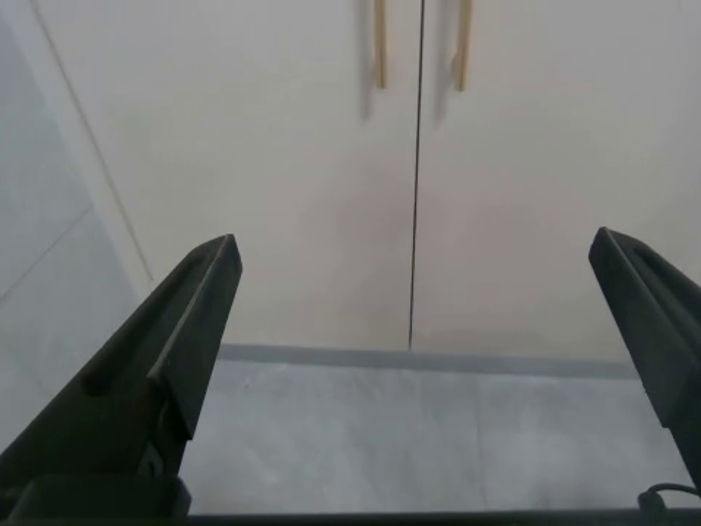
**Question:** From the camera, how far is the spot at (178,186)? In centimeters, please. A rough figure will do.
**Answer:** 64 centimeters

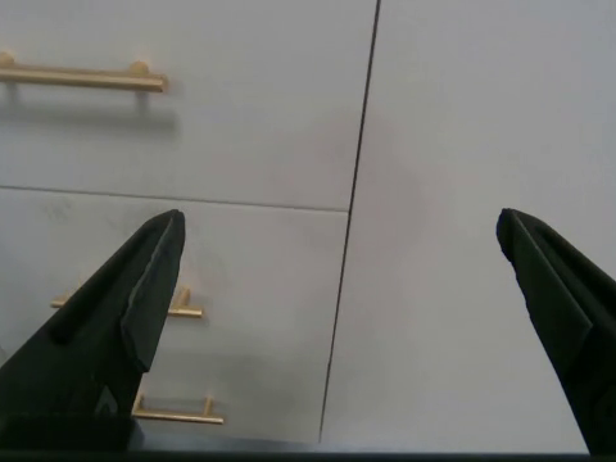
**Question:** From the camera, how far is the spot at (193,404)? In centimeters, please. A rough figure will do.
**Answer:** 59 centimeters

